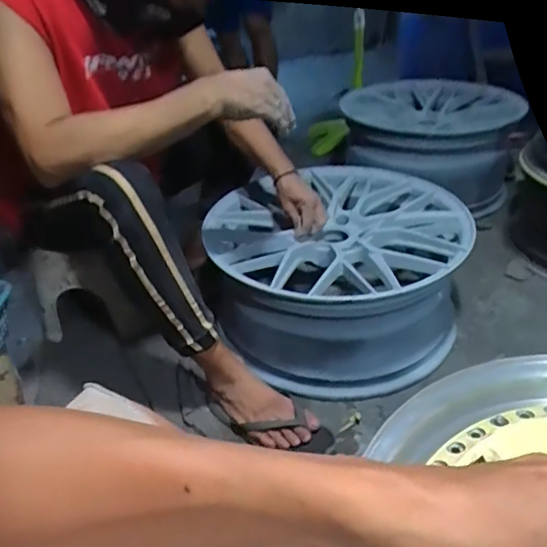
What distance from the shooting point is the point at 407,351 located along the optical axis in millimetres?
947

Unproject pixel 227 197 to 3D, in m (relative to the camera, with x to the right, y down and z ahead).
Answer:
(-0.108, -0.181, 1.178)

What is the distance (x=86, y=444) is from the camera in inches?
9.06

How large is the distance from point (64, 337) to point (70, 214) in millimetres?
295

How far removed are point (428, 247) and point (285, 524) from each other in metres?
0.864

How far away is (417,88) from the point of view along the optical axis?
1.626 m

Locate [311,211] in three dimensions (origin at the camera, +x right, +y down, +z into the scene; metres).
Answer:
(0.076, -0.123, 0.982)

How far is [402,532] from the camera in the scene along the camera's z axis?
19.6 cm

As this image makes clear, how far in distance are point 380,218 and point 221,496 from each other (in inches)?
35.14

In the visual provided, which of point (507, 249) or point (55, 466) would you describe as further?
point (507, 249)

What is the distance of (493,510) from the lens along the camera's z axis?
0.206m

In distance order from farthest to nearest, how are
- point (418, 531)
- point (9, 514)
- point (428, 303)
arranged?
point (428, 303) > point (9, 514) > point (418, 531)

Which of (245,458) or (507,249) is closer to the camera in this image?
(245,458)

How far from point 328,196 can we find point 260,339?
0.369 metres

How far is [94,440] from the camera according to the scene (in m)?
0.231

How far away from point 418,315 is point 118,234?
1.798 feet

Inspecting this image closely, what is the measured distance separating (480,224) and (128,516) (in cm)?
135.1

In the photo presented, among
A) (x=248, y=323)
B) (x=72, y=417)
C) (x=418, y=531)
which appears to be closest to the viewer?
(x=418, y=531)

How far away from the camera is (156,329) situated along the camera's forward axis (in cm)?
116.4

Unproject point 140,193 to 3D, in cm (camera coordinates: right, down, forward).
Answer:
(-18.3, -11.1, 68.6)

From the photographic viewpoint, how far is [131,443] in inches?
9.04

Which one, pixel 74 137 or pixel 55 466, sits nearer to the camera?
pixel 55 466

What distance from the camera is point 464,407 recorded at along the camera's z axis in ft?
1.684
